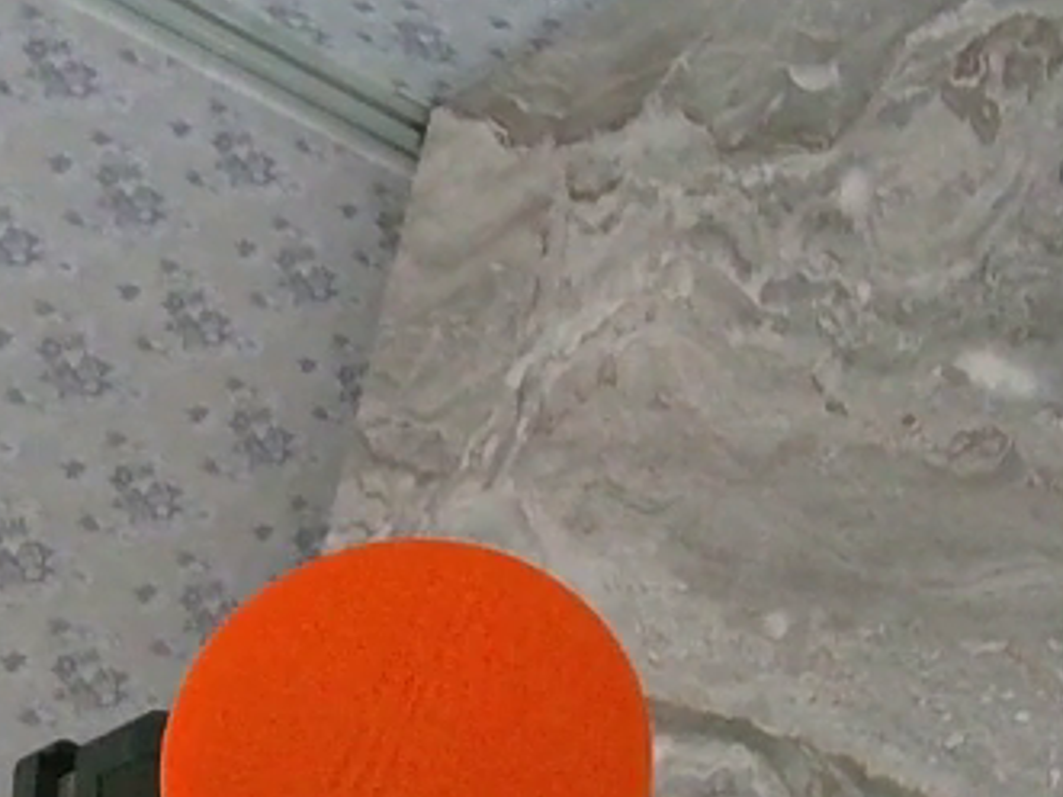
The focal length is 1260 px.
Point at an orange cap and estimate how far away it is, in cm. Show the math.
Position in the image: (406, 753)
Edge pixels: (162, 795), (647, 795)
Size in the image = 647 - 162 = 485 px
True size ≈ 4.7 cm
Depth = focal length * true size / size in the image = 1260 * 4.7 / 485 = 12.2 cm
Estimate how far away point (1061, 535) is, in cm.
37.1
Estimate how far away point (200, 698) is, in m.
0.128
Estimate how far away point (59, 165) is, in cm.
76.6
